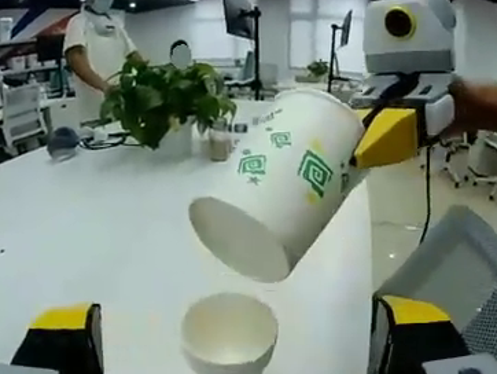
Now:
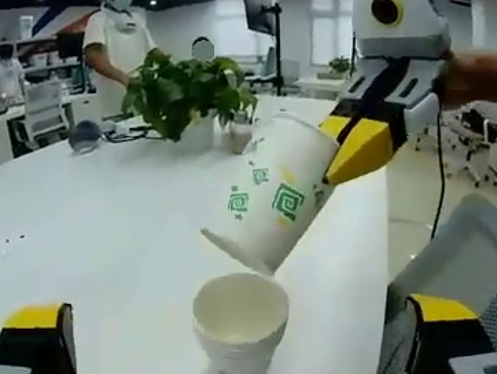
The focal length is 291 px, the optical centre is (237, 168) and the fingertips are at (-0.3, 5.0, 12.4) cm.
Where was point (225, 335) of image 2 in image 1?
[213, 356]
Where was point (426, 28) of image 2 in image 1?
[437, 42]
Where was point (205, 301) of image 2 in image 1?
[192, 322]
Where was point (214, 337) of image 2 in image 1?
[202, 357]
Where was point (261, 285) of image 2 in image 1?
[249, 305]
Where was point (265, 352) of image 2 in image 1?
[254, 372]
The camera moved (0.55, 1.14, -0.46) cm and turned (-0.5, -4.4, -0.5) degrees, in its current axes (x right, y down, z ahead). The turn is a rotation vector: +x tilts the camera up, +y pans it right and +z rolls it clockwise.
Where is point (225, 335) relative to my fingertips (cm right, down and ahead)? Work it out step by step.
Same point in image 1: (213, 356)
Lens distortion: too large to triangulate
Depth ~ 20.0 cm
Right of the camera ~ -1.0 cm
Down from the camera ~ 13.1 cm
Offset = (right, down, depth) - fingertips = (-1.0, 13.1, 20.0) - (-0.3, 5.0, 12.4) = (-0.7, 8.1, 7.6) cm
Between the fingers? no
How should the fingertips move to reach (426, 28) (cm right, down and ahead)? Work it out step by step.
Same point in image 1: (437, 42)
Lens distortion: too large to triangulate
Depth ~ 16.3 cm
Right of the camera ~ 14.0 cm
Down from the camera ~ -10.4 cm
Offset = (right, down, depth) - fingertips = (14.0, -10.4, 16.3) - (-0.3, 5.0, 12.4) = (14.3, -15.4, 3.9) cm
Between the fingers? no
